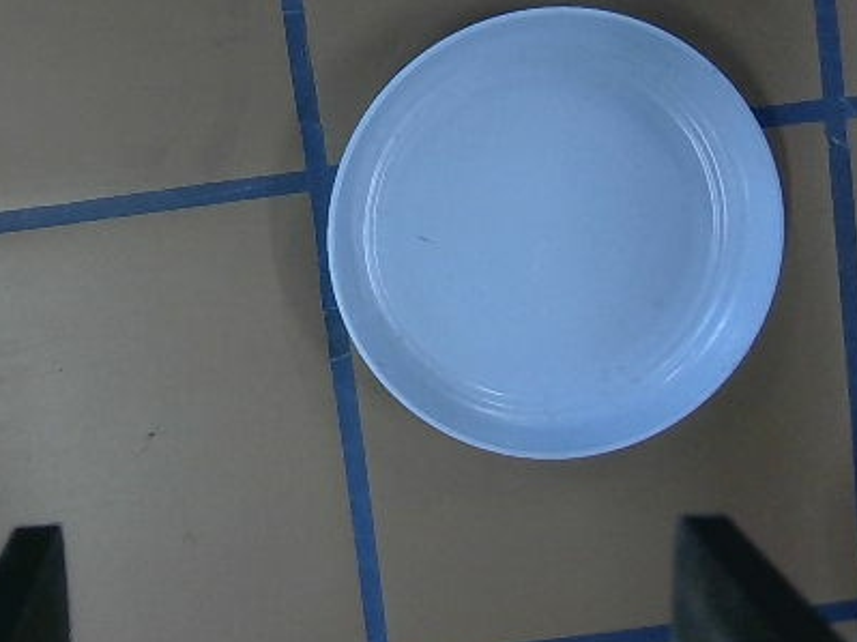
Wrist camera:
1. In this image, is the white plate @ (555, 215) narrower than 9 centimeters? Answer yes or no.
No.
